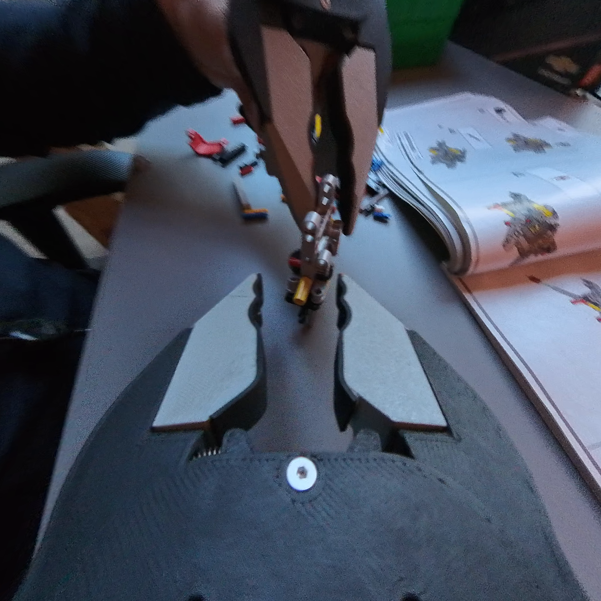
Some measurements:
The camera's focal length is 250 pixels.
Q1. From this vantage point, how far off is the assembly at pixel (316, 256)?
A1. About 141 mm from the camera.

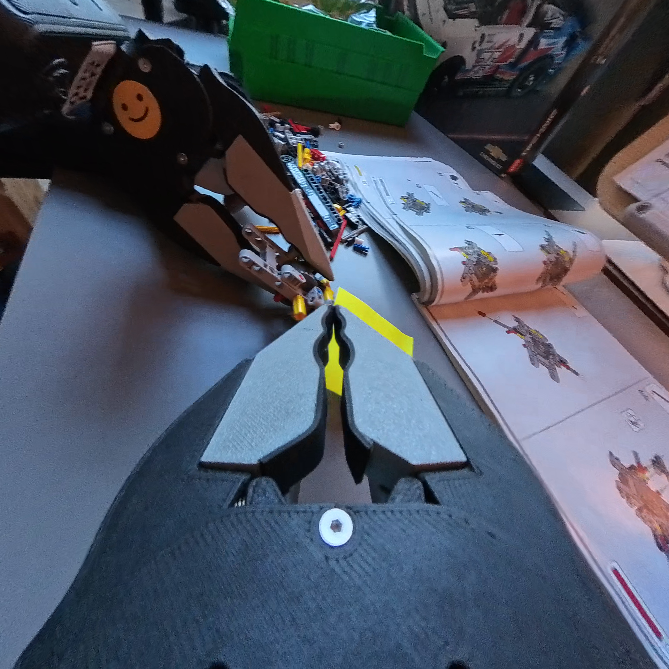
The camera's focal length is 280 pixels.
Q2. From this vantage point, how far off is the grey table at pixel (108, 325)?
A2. About 181 mm from the camera.

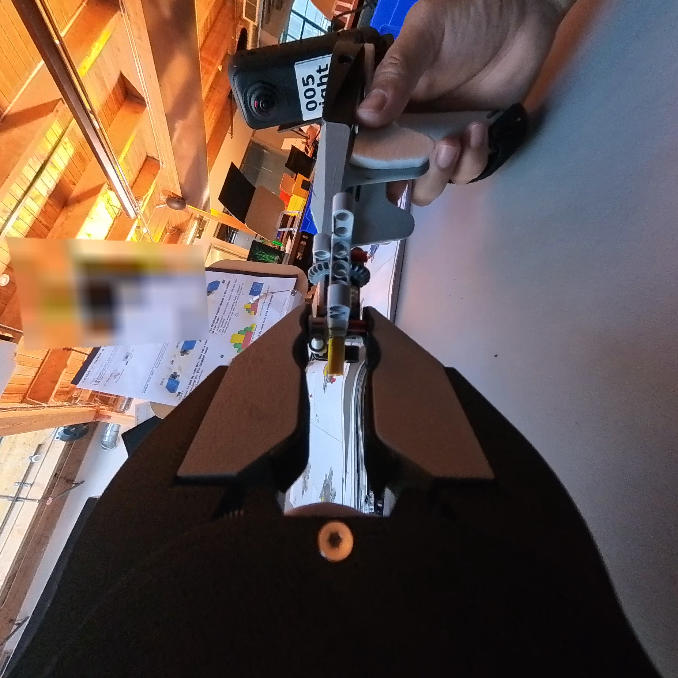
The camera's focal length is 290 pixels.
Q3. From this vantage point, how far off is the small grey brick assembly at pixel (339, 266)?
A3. About 110 mm from the camera.

